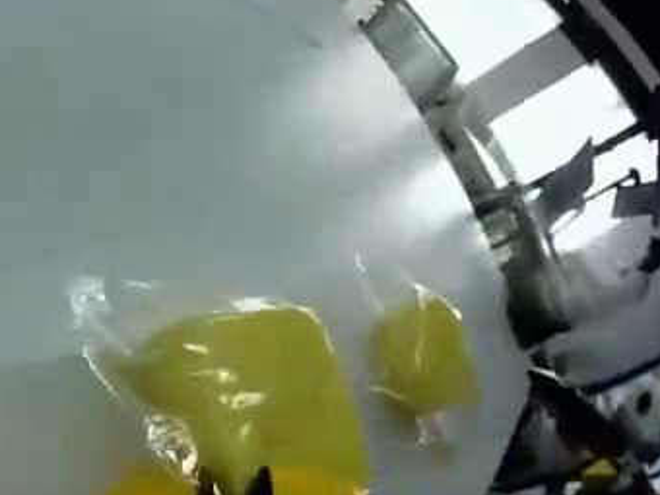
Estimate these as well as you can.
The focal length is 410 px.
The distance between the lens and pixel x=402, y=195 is 42.0cm.
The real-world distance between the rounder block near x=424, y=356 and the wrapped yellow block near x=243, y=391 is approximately 16.6cm.
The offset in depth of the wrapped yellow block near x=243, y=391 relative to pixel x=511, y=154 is -295.9cm.
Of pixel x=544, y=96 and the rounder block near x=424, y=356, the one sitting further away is pixel x=544, y=96.
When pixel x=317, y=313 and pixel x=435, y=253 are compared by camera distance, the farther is pixel x=435, y=253.
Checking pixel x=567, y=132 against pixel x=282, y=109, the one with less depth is pixel x=282, y=109.
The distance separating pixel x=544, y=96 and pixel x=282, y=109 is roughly 341.0cm.
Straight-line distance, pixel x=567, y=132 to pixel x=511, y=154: 54.3cm.
